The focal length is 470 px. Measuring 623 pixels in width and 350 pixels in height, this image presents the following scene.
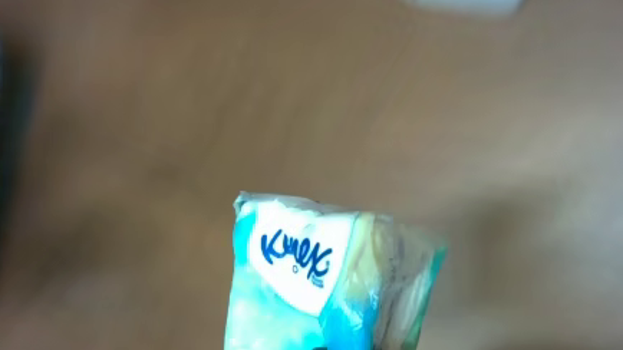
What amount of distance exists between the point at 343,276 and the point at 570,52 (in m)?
0.270

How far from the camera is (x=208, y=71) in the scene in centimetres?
41.9

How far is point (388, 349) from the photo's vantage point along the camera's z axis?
0.090 meters

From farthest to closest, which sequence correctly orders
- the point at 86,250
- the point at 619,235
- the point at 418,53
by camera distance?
the point at 86,250 > the point at 418,53 > the point at 619,235

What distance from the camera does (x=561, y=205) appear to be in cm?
27.3

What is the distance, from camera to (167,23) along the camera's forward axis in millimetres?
449

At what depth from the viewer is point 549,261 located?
27.2cm

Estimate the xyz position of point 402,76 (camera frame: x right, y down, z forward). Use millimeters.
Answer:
(66, -70, 335)

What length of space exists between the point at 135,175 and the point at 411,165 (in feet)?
0.847

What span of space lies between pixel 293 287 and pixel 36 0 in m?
0.570

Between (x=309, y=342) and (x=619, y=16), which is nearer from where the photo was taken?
(x=309, y=342)

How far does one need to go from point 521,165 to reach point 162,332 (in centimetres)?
32.0

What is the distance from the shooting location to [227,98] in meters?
0.406

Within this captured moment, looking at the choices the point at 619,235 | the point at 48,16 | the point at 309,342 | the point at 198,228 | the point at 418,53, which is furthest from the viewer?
the point at 48,16

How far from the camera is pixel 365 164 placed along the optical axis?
339 mm

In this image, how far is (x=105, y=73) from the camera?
478 mm

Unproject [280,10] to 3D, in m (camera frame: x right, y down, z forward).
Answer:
(-0.023, -0.133, 0.392)

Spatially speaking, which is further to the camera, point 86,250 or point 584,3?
point 86,250

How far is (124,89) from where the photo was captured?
464 millimetres

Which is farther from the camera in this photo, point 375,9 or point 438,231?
point 375,9

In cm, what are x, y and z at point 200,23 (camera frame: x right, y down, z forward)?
(-9.5, -13.2, 43.1)

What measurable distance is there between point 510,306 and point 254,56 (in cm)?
27.6

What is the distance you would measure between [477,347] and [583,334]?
0.213 ft
